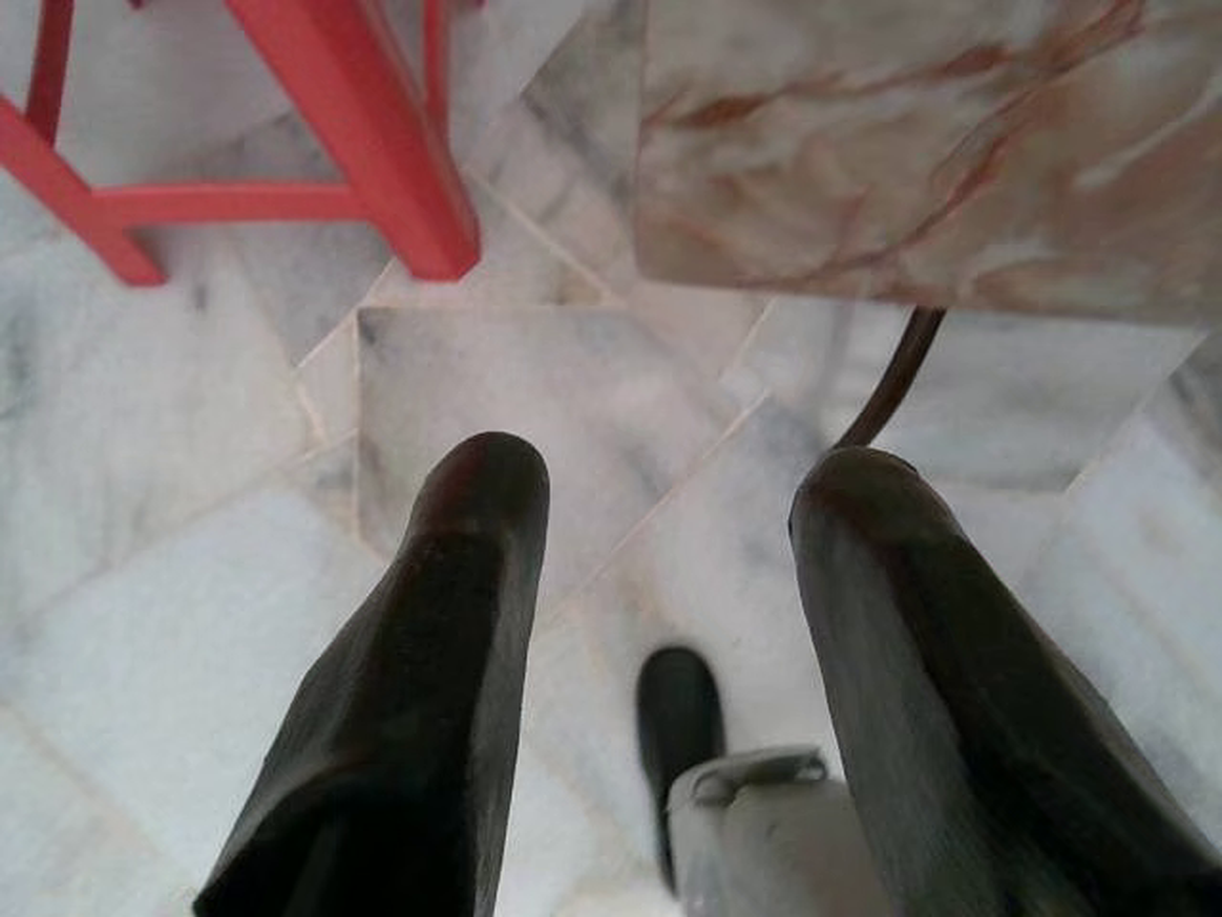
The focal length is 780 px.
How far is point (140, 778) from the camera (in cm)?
63.6
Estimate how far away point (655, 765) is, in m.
0.611
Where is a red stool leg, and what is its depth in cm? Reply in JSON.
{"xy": [333, 52], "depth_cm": 45.4}
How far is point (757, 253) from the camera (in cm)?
41.6
